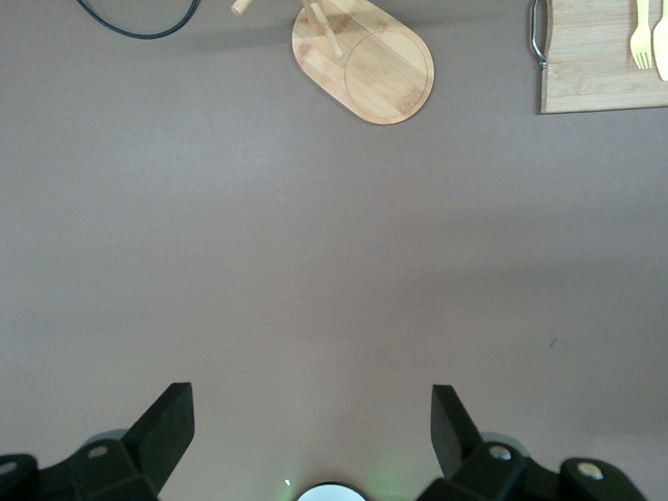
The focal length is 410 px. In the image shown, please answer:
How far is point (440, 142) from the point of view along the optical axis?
607mm

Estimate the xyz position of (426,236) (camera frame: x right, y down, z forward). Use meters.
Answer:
(0.139, -0.029, 0.634)

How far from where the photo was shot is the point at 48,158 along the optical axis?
25.12 inches

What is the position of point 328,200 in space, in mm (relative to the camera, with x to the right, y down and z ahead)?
(-14, -84, 631)

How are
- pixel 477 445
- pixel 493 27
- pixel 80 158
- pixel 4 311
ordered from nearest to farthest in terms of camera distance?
pixel 477 445 < pixel 493 27 < pixel 80 158 < pixel 4 311

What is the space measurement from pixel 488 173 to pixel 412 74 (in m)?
0.185

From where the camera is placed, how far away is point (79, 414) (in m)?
0.723

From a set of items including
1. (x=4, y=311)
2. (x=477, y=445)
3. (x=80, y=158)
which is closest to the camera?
(x=477, y=445)

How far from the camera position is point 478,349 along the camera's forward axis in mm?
664

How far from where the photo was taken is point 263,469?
72.6cm

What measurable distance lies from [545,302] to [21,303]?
0.875 metres

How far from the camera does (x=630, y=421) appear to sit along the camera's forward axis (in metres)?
0.676

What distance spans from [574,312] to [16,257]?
3.030 feet

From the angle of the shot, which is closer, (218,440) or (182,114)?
(182,114)

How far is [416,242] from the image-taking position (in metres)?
0.636

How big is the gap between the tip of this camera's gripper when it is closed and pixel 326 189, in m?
0.491

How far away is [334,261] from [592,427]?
1.714ft

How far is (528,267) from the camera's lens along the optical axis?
0.635m

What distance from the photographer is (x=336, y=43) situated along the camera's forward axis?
571 mm

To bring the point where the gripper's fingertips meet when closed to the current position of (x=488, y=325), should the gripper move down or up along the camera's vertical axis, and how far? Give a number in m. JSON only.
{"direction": "down", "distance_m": 0.052}

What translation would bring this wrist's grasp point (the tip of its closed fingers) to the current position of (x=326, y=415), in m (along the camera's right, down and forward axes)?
(-0.009, 0.217, 0.536)

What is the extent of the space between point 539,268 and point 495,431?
0.291 meters

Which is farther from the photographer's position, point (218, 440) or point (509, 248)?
point (218, 440)

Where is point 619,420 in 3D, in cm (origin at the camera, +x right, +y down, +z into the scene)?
(47.6, 27.9, 67.7)

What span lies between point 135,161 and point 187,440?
0.595 metres

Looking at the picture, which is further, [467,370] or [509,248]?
[467,370]

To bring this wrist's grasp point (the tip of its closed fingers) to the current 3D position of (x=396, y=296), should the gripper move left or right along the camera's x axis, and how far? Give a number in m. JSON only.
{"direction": "right", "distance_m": 0.105}
